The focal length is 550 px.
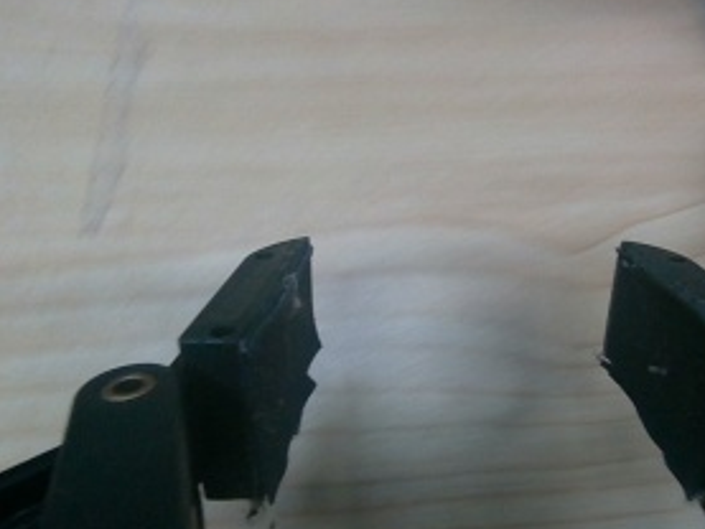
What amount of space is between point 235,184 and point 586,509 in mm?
114

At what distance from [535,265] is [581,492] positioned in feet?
0.169

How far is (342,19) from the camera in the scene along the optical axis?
0.594ft

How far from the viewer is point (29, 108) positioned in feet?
0.564

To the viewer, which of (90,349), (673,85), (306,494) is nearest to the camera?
(306,494)

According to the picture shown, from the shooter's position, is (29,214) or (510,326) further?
(29,214)

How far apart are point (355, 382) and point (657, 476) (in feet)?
0.212

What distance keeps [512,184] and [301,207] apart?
0.183 ft

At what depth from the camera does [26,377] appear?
0.130 metres

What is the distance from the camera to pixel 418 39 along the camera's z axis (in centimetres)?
17.4

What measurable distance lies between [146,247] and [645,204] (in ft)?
0.420

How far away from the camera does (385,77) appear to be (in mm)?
166

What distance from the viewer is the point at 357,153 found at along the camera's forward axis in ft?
0.501

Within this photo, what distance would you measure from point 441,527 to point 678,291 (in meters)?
0.064

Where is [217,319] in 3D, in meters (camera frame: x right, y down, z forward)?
(-0.018, 0.007, 0.077)

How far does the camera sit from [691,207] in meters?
0.135

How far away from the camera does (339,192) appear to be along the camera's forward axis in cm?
14.7

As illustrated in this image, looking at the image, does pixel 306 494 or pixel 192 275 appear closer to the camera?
pixel 306 494

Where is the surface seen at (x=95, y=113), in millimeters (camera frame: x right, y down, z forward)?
(-74, -44, 169)

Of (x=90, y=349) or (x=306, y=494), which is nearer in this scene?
(x=306, y=494)

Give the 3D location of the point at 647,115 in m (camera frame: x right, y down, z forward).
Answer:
(0.085, -0.043, 0.151)

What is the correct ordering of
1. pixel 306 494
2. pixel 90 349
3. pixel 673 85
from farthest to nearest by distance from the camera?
pixel 673 85, pixel 90 349, pixel 306 494

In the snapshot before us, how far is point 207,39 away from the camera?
0.595 feet
